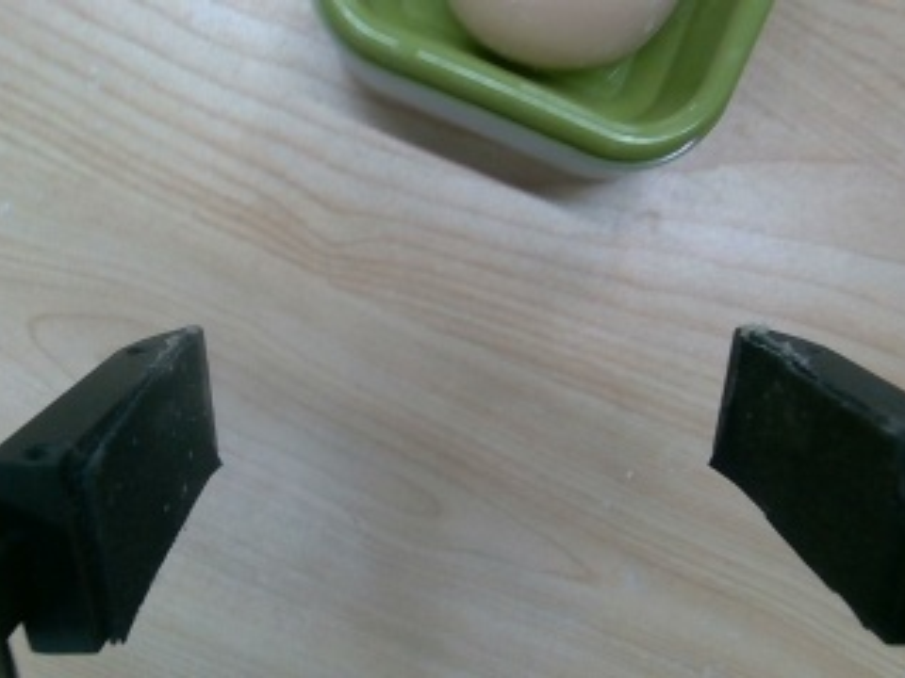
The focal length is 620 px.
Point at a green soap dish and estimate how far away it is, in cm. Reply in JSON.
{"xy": [615, 120], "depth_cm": 12.7}
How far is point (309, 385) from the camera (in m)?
0.171
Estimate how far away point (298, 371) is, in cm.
17.1
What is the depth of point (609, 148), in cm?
12.7
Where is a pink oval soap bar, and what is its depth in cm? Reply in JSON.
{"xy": [550, 35], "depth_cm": 12.6}
